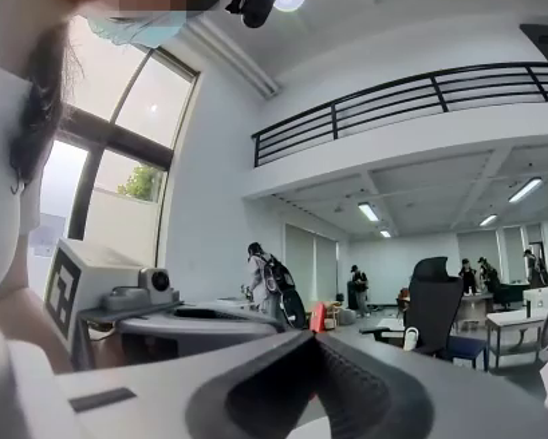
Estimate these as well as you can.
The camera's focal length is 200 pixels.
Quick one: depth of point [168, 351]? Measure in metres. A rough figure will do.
0.13 m

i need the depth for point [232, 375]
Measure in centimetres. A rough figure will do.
6 cm

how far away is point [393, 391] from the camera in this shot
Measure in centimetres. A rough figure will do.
4 cm

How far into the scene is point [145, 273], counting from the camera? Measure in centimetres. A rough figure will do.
20 cm

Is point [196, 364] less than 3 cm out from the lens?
No

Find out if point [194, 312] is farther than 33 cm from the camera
No

